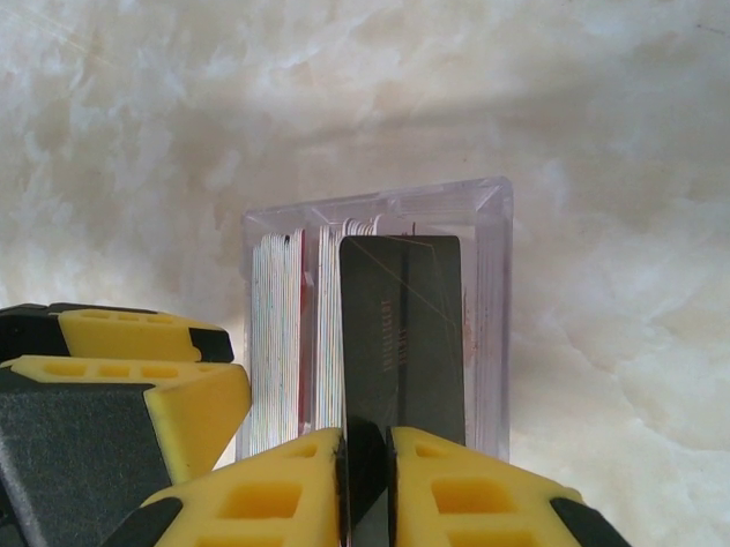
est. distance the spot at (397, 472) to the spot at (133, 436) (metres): 0.076
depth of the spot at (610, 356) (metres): 0.157
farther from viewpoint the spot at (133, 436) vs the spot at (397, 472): spot at (133, 436)
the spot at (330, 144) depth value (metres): 0.208
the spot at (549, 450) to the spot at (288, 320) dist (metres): 0.106
